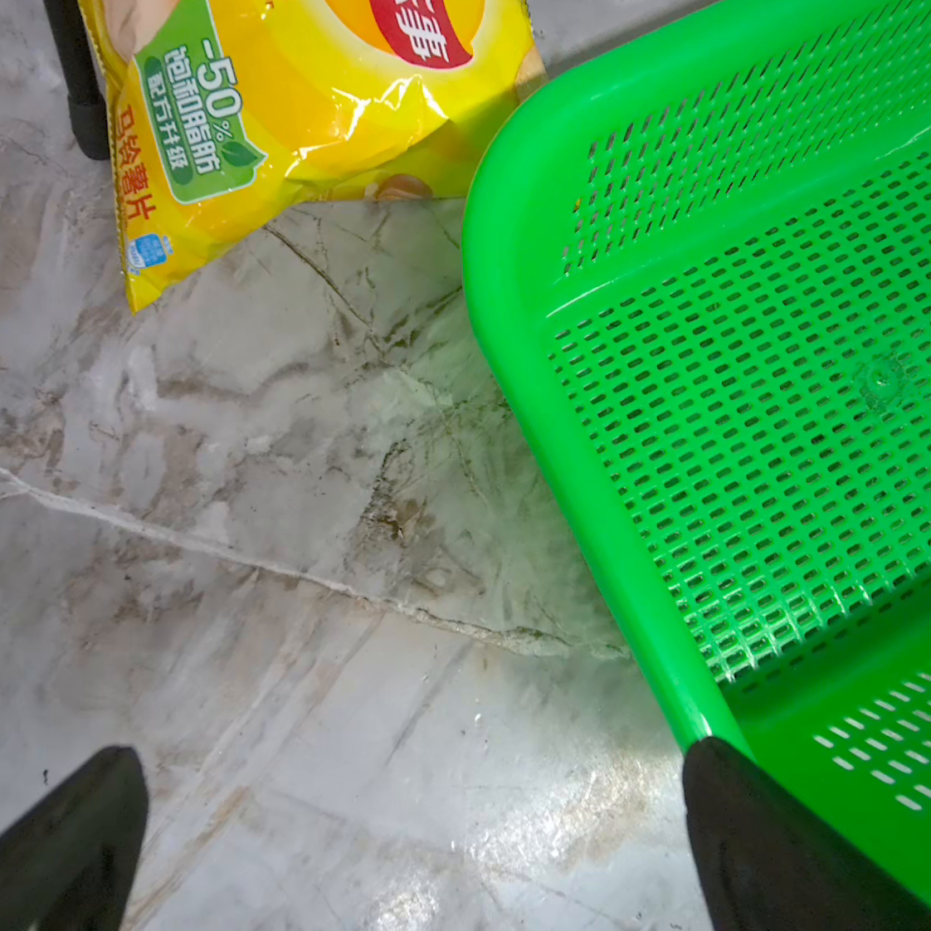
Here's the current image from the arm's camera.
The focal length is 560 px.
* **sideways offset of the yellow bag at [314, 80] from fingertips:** left 3.4 centimeters
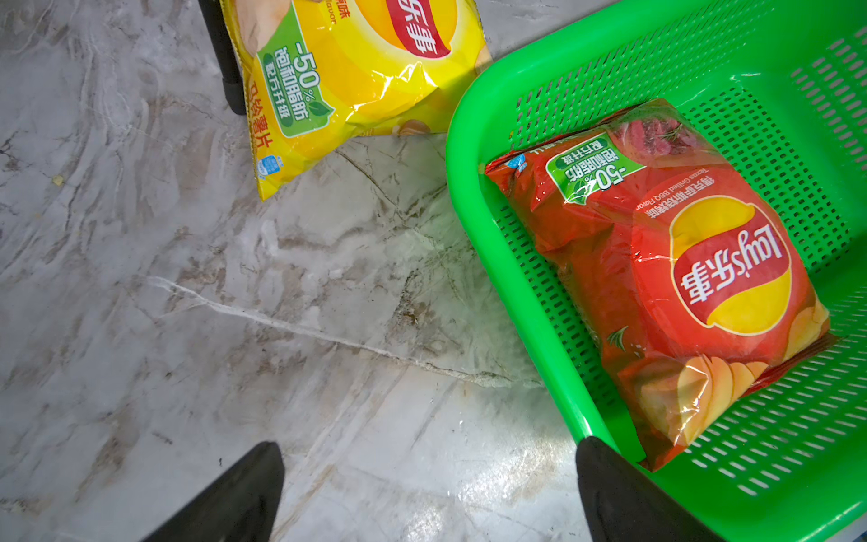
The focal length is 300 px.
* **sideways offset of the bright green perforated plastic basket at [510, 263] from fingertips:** right 4.1 centimeters
